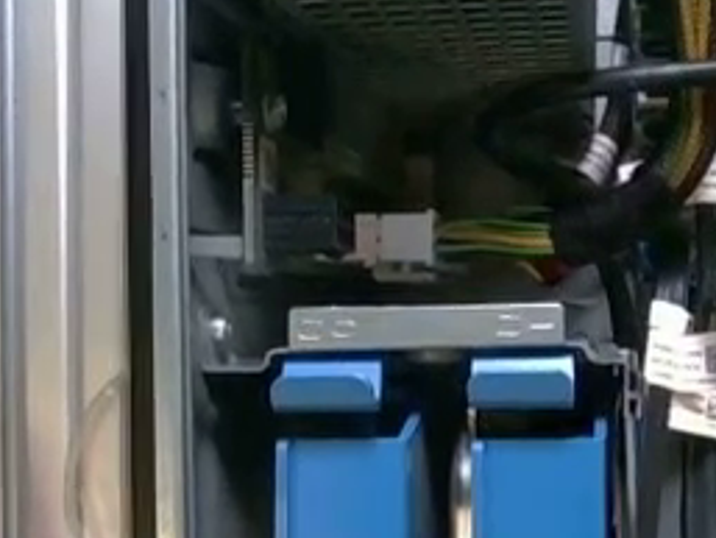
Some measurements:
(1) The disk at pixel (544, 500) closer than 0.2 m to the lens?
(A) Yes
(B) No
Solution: (A)
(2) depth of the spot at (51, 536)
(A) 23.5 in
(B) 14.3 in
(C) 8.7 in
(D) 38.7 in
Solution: (B)
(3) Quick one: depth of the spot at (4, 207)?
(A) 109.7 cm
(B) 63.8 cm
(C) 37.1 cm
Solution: (C)
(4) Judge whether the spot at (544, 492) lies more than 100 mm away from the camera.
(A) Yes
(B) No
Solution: (A)
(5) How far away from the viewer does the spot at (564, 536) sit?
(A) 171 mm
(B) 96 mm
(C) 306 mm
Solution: (A)
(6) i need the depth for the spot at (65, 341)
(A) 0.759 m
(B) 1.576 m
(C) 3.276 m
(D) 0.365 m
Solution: (D)
